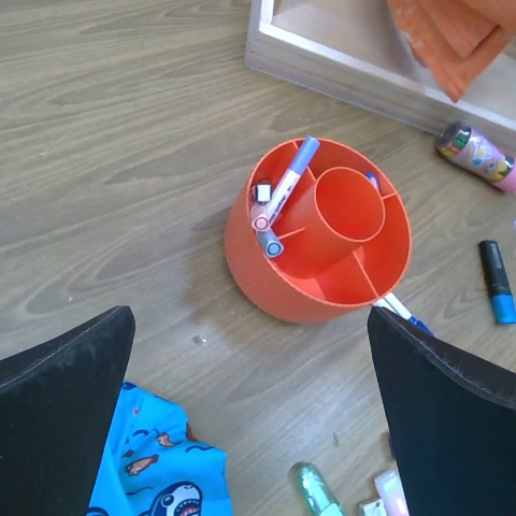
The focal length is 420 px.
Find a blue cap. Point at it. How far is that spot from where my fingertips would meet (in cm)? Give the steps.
Where the fingertips would meet: pixel (249, 316), depth ≈ 14.9 cm
Blue cap: pixel (502, 303), depth ≈ 49.1 cm
Forward = object depth - fingertip depth = 49.1 - 14.9 = 34.2 cm
Right of the fingertips ≈ 28.3 cm
Down from the fingertips ≈ 2.9 cm
Distance = √(forward² + right² + down²) = √(34.2² + 28.3² + 2.9²) = 44.5 cm
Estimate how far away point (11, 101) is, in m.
0.37
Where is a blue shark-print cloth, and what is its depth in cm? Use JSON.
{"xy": [158, 472], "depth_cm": 28.9}
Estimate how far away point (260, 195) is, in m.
0.30
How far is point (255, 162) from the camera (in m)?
0.45
